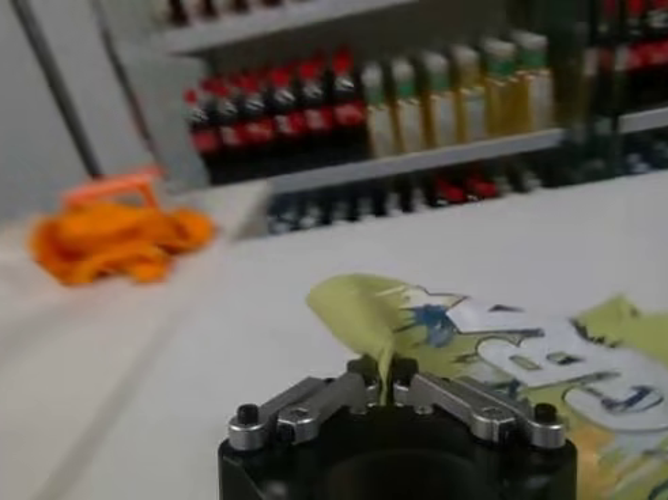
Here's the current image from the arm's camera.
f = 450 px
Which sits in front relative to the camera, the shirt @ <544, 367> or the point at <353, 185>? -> Comparing the shirt @ <544, 367> with the point at <353, 185>, the nearer to the camera is the shirt @ <544, 367>.
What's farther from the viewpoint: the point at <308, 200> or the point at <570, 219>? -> Ranking the point at <308, 200> and the point at <570, 219> by depth, the farther comes out as the point at <308, 200>.
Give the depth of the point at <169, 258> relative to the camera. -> From the viewpoint of this photo, the point at <169, 258> is 63.7 cm away.
